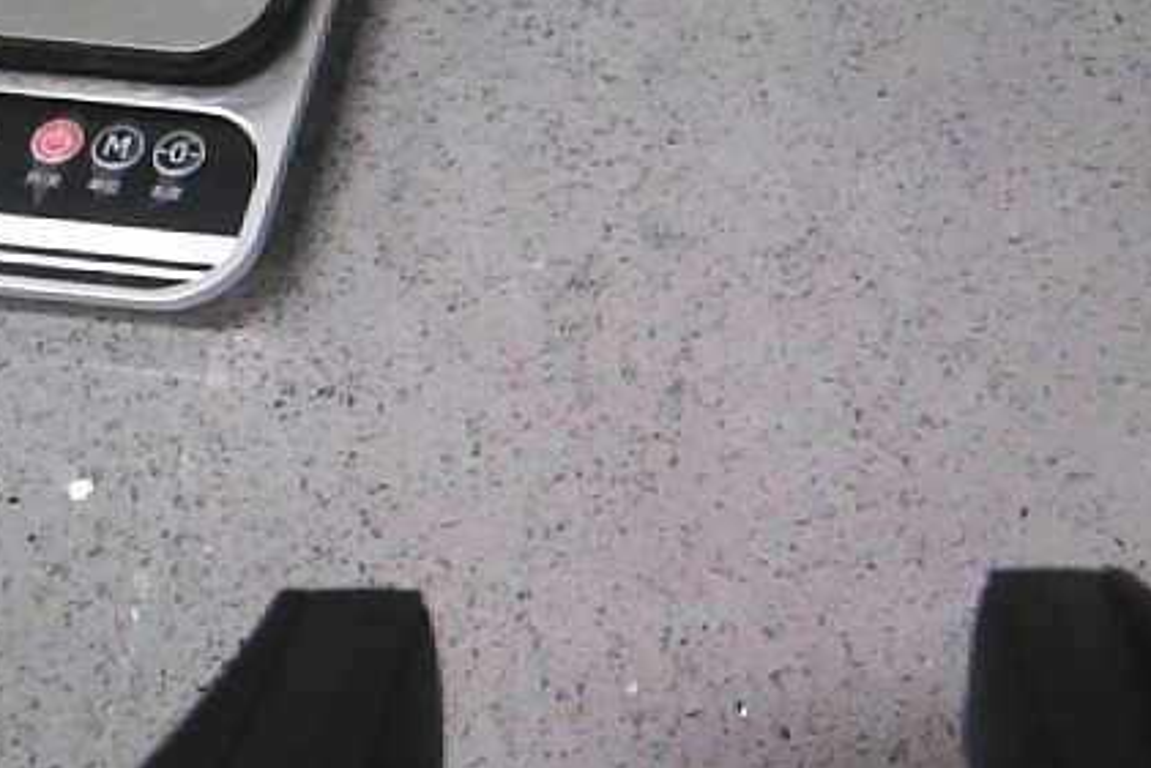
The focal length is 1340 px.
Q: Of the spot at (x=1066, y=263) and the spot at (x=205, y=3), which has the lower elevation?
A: spot at (x=1066, y=263)
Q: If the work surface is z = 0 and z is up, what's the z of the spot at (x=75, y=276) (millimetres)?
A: 20
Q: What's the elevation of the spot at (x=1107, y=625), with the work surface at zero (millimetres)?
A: 170
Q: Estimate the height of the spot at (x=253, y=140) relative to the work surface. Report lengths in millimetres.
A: 22
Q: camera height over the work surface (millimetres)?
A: 280
